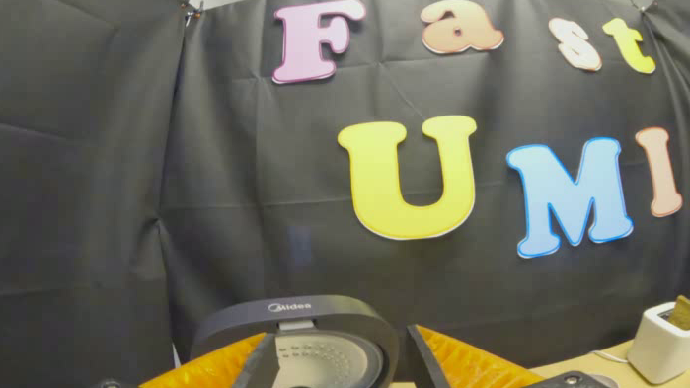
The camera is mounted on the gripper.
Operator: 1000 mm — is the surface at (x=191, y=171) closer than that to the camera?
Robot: yes
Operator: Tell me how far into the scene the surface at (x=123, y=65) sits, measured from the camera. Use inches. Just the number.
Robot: 27.0
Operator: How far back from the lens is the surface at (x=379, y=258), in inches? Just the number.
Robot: 28.2
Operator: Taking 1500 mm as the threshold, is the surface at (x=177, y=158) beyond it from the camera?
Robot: no
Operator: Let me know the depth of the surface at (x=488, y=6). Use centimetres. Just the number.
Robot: 77.2
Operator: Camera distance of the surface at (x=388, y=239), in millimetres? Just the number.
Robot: 719
